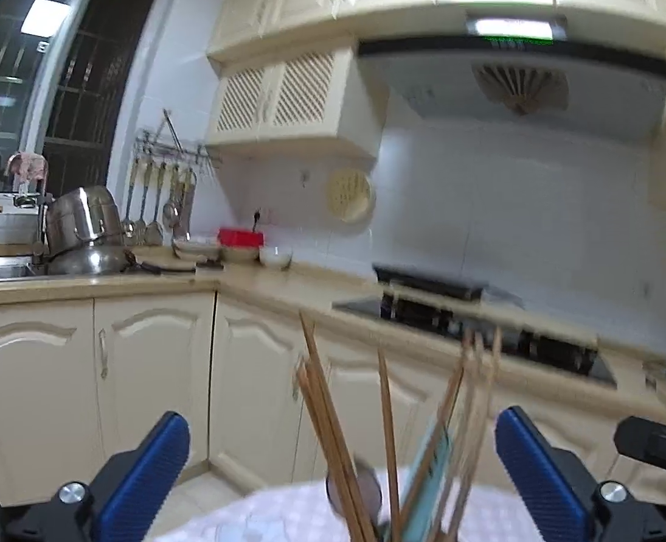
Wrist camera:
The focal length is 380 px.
The estimated depth of point (405, 304) from the camera is 1040 mm.
As the crow flies, point (405, 304) to point (503, 313) is 277 mm.
In this image, the depth of point (503, 313) is roughly 906 mm.
Point (395, 215) and point (295, 433) are 904 mm apart.
Point (239, 78) appears at a camera distance of 1554 mm.
The distance from the camera to point (211, 335) comes out to 1201 mm.
